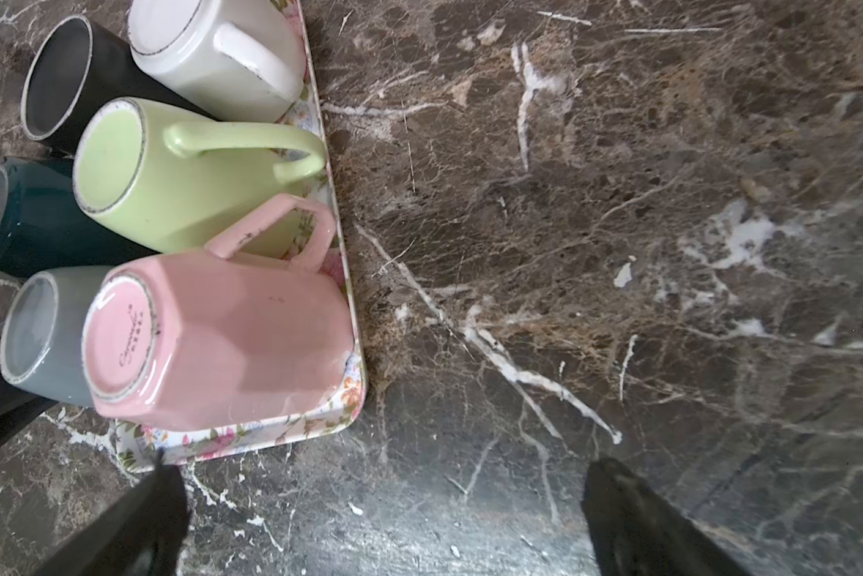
In this photo, is the green mug seen at [170, 174] on the left or the right side of the gripper?
Answer: Left
If a person carried the tray seen at [138, 439] to the green mug seen at [170, 174], would they be moving it farther from the camera or closer to the camera?
Answer: Closer
Using the green mug seen at [170, 174] as the origin, is the pink mug seen at [215, 330] up or down along the image's vertical axis?
Answer: Down
